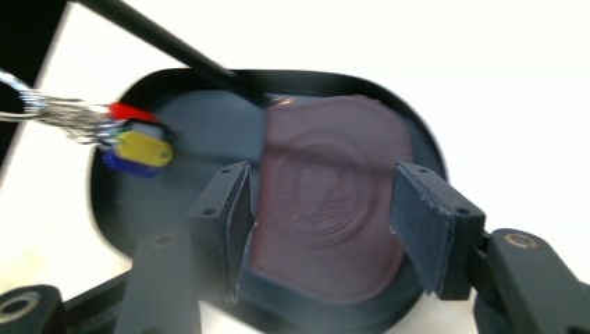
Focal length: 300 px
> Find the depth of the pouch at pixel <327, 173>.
around 15.9 cm
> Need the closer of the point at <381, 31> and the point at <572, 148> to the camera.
the point at <572, 148>
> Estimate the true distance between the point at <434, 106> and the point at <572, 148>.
around 6.5 cm
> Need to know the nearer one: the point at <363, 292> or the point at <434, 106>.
the point at <363, 292>
